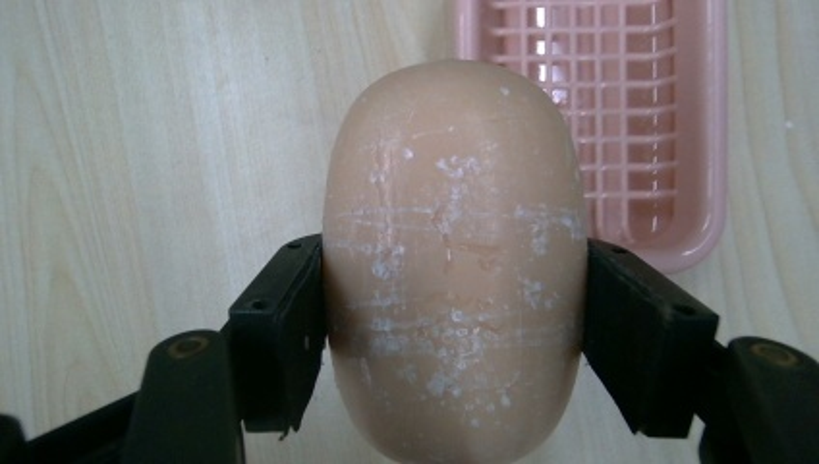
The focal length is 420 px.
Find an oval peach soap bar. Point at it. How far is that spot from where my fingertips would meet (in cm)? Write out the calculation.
Where the fingertips would meet: pixel (442, 256), depth ~ 11.2 cm
Oval peach soap bar: pixel (452, 265), depth ~ 7.0 cm
Forward = object depth - fingertip depth = 7.0 - 11.2 = -4.2 cm
Right of the fingertips ~ -0.2 cm
Down from the fingertips ~ -0.1 cm
Straight-line distance = sqrt(forward**2 + right**2 + down**2) = sqrt((-4.2)**2 + (-0.2)**2 + (-0.1)**2) = 4.2 cm
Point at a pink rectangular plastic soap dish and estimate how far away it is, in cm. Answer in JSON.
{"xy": [624, 57], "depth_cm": 14.6}
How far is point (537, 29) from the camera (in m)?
0.15
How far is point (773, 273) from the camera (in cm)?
16.4
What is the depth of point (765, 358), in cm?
6.0
